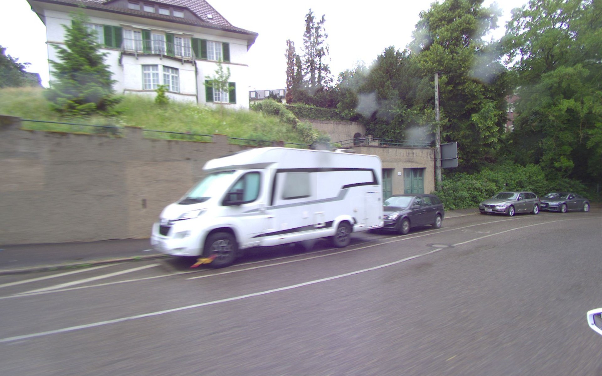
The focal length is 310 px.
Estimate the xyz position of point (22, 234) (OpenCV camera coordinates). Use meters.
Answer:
(-7.61, 1.16, 8.36)

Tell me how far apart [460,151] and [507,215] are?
963 centimetres

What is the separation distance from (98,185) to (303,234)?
6.45 m

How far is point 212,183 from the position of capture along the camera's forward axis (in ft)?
23.6

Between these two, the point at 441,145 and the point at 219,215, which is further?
the point at 441,145

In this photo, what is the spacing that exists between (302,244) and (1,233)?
26.3 ft

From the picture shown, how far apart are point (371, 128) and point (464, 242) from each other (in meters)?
19.1

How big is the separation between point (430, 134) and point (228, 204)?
2055 centimetres

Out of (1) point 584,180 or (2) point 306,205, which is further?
(1) point 584,180

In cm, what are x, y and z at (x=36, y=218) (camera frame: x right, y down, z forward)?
(-738, 75, 854)

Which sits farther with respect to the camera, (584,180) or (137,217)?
(584,180)

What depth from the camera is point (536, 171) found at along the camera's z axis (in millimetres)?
26089

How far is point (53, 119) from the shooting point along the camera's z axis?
10.8 meters

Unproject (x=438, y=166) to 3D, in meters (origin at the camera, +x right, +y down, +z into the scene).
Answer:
(9.62, -1.63, 22.02)

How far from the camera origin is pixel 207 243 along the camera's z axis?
6.30 metres

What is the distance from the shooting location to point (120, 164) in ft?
31.7

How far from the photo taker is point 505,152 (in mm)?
30161

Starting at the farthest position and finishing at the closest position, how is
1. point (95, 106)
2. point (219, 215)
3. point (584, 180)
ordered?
1. point (584, 180)
2. point (95, 106)
3. point (219, 215)

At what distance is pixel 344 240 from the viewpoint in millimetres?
9023

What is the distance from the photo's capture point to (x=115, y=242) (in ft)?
29.8

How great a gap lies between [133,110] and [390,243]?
13.5m

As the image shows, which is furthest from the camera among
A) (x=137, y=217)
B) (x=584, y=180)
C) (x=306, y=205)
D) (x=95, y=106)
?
(x=584, y=180)

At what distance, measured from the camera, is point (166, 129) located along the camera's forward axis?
13.1 m
